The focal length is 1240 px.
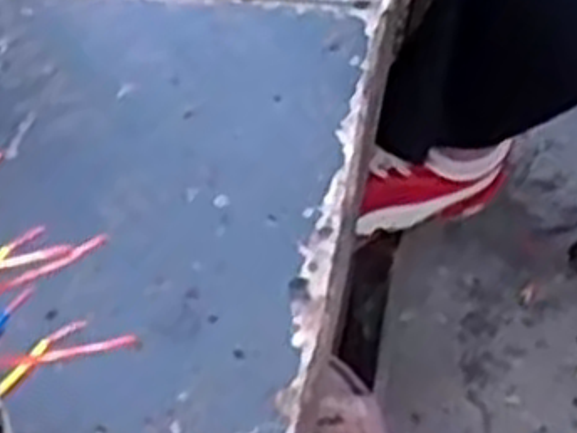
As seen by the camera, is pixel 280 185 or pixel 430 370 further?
pixel 430 370

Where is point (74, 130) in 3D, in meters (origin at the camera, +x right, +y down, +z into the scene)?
(-0.100, -0.040, 0.574)

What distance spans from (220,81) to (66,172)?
0.283 ft

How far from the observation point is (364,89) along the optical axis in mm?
578

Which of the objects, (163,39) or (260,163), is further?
(163,39)

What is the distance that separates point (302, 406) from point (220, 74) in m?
0.19

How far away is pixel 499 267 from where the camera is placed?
1.19 meters

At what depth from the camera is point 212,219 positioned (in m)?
0.53

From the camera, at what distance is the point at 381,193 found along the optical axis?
1.00 meters

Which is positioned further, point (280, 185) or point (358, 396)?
point (358, 396)

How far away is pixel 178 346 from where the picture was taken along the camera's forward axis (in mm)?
480

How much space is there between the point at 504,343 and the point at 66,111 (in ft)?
2.14

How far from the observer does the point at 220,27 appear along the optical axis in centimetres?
61.3

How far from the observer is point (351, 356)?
92.5cm

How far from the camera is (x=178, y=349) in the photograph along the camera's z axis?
47.9 cm

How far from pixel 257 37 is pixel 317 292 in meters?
0.17

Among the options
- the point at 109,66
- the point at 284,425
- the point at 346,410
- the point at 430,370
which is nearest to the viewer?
the point at 284,425

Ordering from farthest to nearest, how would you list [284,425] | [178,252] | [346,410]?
[346,410], [178,252], [284,425]

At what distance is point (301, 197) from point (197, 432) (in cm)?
12.1

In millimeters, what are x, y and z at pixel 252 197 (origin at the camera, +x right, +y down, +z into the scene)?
(-15, -8, 530)

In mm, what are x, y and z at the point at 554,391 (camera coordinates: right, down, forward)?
(234, 154, 1097)

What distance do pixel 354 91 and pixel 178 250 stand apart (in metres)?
0.12

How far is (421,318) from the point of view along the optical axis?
3.785 feet
